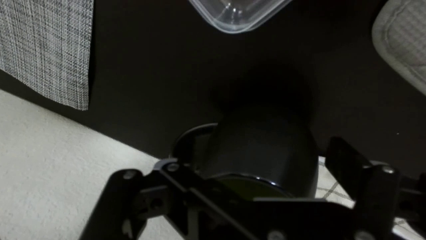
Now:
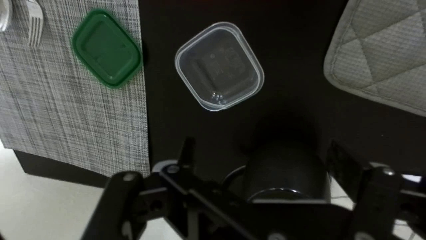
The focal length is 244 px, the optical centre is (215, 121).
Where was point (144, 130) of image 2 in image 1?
[86, 37]
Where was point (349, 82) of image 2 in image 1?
[402, 51]
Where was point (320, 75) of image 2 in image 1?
[365, 29]
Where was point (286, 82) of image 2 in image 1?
[312, 25]
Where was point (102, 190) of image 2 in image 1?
[20, 102]
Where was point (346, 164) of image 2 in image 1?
on the gripper
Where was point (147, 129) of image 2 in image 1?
[91, 37]
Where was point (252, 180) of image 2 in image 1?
[220, 150]
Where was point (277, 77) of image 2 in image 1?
[302, 11]
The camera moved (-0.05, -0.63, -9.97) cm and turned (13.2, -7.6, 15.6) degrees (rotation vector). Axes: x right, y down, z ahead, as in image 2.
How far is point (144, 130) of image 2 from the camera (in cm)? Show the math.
In image 1: (86, 37)
Lens distortion: small
With the camera's turn undone = (86, 37) rotated by (-13.2, 7.6, -15.6) degrees = (120, 128)
Shift in x = 120 - 144 = -24 px
Pixels from centre = 120 - 215 = -95 px
Depth = (focal length * move right - pixels from centre * move ahead) / shift = (244 * (-0.05) - (-95) * (-9.97)) / (-24) = (-12.2 - 947.15) / (-24) = -959.35 / (-24) = 40.0 cm
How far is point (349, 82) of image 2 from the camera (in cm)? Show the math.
In image 1: (402, 51)
Lens distortion: small
With the camera's turn undone = (402, 51) rotated by (-13.2, 7.6, -15.6) degrees = (424, 51)
Shift in x = 424 - 349 = 75 px
Pixels from centre = 424 - 215 = 209 px
Depth = (focal length * move right - pixels from centre * move ahead) / shift = (244 * (-0.05) - 209 * (-9.97)) / 75 = (-12.2 - (-2083.73)) / 75 = 2071.53 / 75 = 27.6 cm
